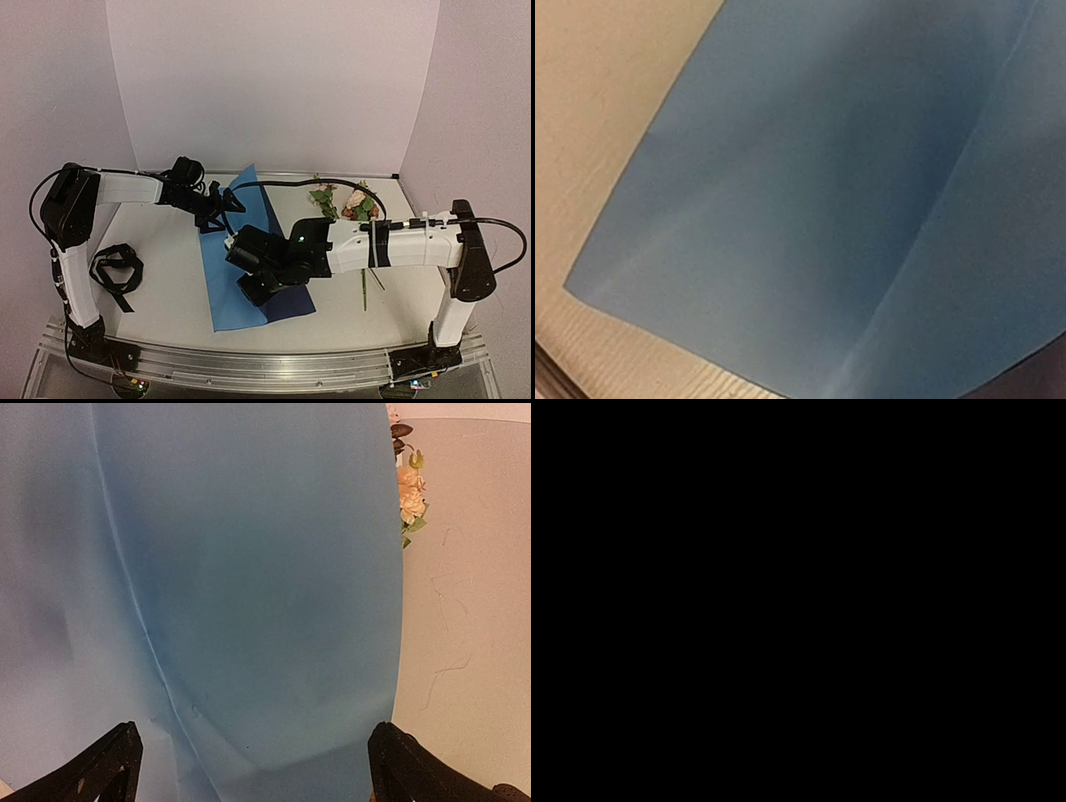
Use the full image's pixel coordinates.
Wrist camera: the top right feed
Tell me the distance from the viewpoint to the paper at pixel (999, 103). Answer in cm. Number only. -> 21.5
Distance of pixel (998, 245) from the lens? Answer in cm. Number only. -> 21.0
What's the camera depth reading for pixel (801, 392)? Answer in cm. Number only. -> 22.1
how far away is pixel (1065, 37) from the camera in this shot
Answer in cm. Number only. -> 21.1
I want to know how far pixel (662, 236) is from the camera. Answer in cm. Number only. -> 22.5
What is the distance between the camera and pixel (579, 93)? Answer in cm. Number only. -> 23.1
